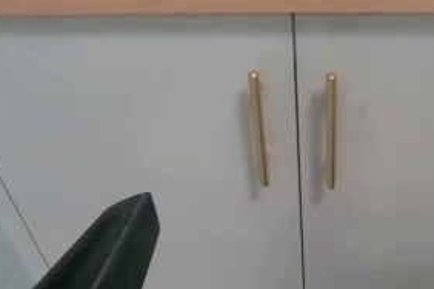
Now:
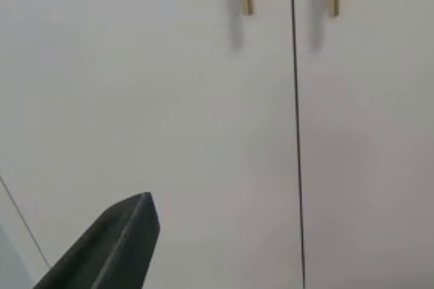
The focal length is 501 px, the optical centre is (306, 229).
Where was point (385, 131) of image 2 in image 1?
[373, 255]
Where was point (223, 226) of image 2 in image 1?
out of view
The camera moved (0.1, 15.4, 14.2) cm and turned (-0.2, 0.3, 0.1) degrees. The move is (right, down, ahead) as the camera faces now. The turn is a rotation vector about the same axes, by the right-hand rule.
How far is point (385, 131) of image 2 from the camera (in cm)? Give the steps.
Same point in image 1: (373, 255)
Lens distortion: small
Without the rotation = (373, 255) rotated by (0.2, -0.3, -0.1) degrees = (370, 253)
Parallax in y = 253 - 131 = 122 px
Pixels from centre = 253 - 229 = 24 px
Depth = (focal length * move down - pixels from centre * move ahead) / parallax = (501 * 15.4 - 24 * 14.2) / 122 = (7715.4 - 340.8) / 122 = 7374.6 / 122 = 60.4 cm
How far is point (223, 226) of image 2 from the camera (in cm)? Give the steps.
Same point in image 1: out of view, so can't triangulate
Depth by eye ≈ 73.4 cm
